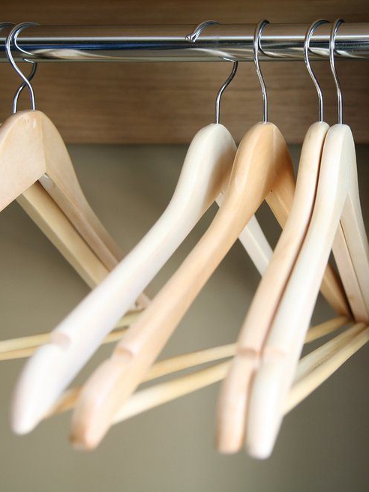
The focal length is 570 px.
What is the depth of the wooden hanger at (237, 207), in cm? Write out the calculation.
Opposite edges: (262, 32), (71, 430)
Actual size ≈ 27.5 cm
Apparent size = √((262 - 71)² + (430 - 32)²) = 441 px
Depth = focal length × actual size / apparent size = 570 × 27.5 / 441 = 35.5 cm
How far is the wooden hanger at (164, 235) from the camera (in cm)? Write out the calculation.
Opposite edges: (229, 131), (16, 434)
Actual size ≈ 23.0 cm
Apparent size = √((229 - 16)² + (434 - 131)²) = 370 px
Depth = focal length × actual size / apparent size = 570 × 23.0 / 370 = 35.4 cm
